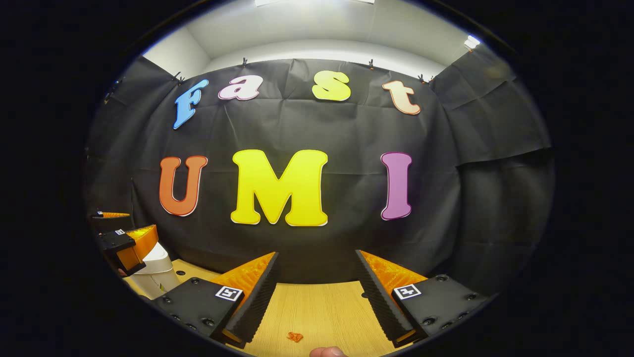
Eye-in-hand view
How far is the spot at pixel (383, 151) from me, looking through this camera?
Options: 1.53 metres | 2.52 metres | 0.57 metres | 0.93 metres
0.57 metres
Could you estimate how far the spot at pixel (234, 211) is from the camera?
Options: 0.23 metres | 0.50 metres
0.50 metres
Find the distance between the spot at pixel (298, 179) and the camera.
Options: 0.18 metres | 0.37 metres | 0.53 metres | 0.26 metres
0.53 metres
